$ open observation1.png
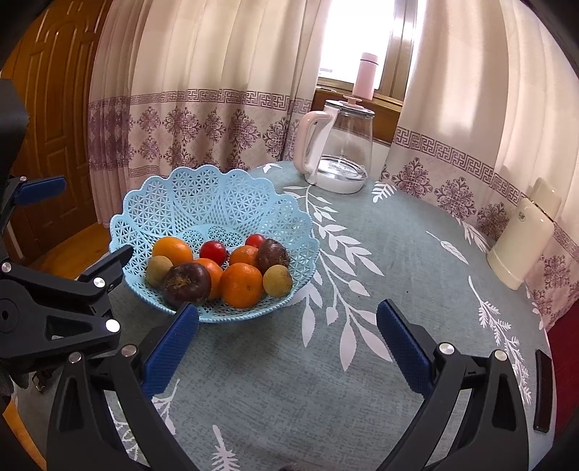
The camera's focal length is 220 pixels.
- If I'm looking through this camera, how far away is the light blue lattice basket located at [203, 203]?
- 282 millimetres
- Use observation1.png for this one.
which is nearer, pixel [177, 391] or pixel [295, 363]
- pixel [177, 391]
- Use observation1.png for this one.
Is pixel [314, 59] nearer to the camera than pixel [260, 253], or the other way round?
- pixel [260, 253]
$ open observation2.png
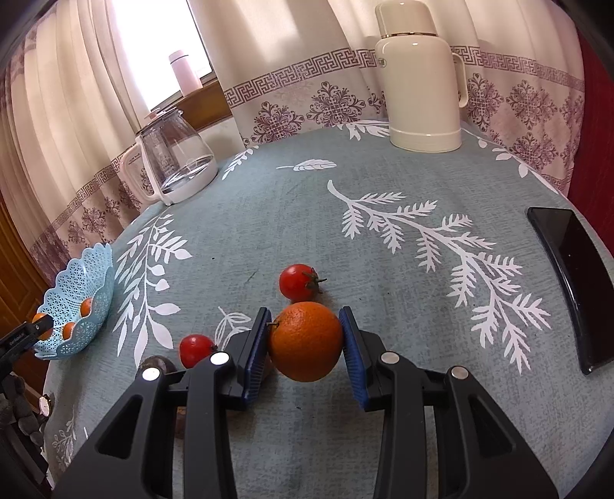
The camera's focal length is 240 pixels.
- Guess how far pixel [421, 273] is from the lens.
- 154 millimetres
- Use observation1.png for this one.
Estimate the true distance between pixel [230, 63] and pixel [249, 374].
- 798 millimetres
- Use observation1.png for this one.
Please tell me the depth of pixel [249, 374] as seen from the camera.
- 152 millimetres
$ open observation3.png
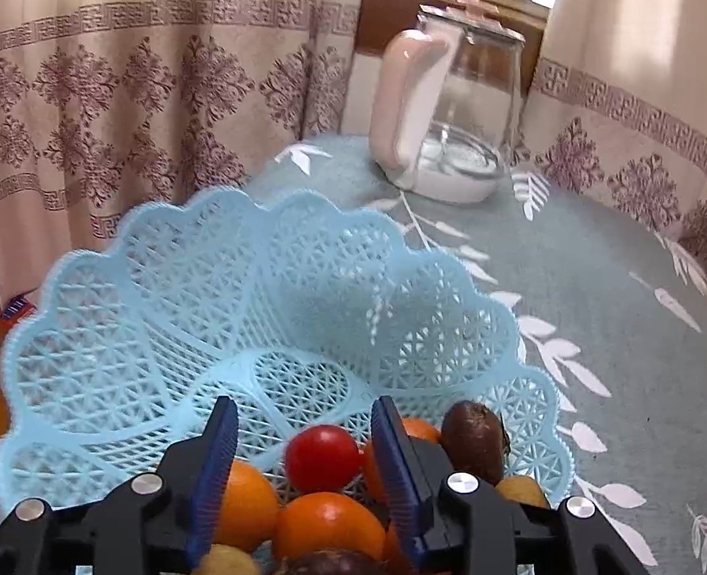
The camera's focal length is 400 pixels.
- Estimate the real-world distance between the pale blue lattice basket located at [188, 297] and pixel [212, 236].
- 31 millimetres
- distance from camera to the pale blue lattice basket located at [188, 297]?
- 176 millimetres
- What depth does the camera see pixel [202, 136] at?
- 603 millimetres
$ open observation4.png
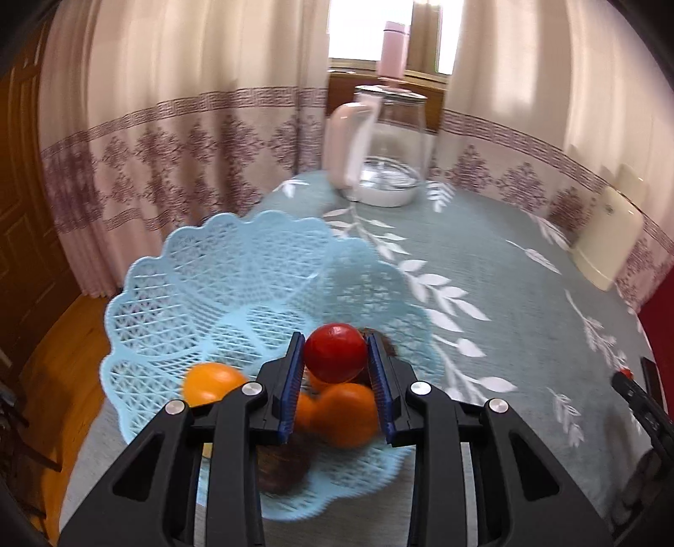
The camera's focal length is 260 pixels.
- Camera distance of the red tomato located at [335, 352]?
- 107 millimetres
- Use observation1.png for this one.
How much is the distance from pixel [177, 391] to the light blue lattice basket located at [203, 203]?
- 228 millimetres
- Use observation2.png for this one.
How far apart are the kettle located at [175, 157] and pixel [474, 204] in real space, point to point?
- 534 millimetres
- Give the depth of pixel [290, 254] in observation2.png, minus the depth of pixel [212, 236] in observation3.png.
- 31 millimetres
